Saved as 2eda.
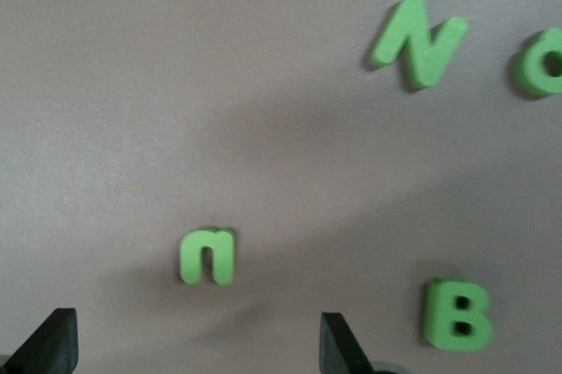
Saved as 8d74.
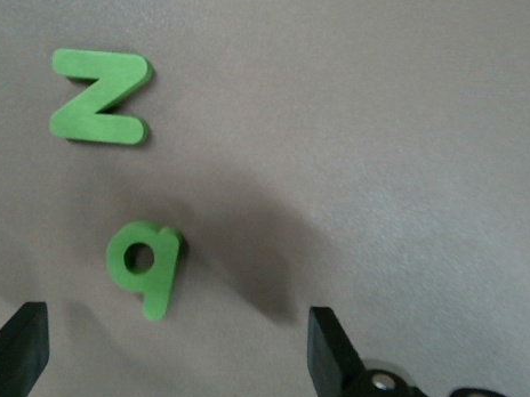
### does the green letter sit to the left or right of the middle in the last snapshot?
left

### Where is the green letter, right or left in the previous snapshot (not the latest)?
right

